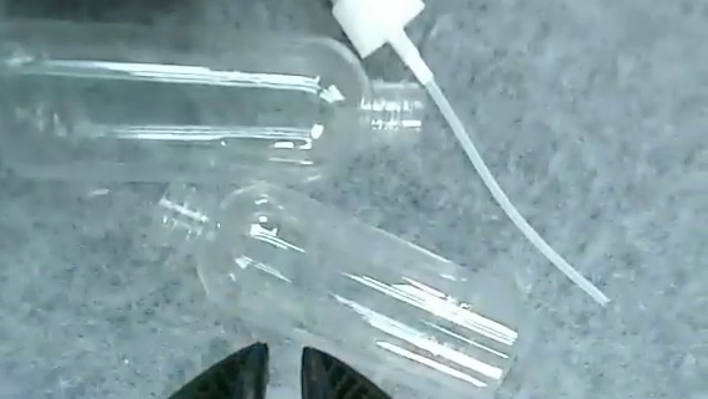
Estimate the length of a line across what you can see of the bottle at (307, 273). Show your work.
Real size ≈ 13.6 cm
Edge pixels: (159, 213), (512, 357)
Size in the image = √((512 - 159)² + (357 - 213)²) = 381 px
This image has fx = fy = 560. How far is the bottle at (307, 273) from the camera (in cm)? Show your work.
Distance = focal length · real size / size in the image = 560 · 13.6 / 381 = 20.0 cm
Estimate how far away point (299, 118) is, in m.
0.182
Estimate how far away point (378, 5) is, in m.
0.167
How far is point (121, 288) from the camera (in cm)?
18.9
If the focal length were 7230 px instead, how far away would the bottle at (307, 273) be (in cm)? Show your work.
Distance = focal length · real size / size in the image = 7230 · 13.6 / 381 = 258.1 cm
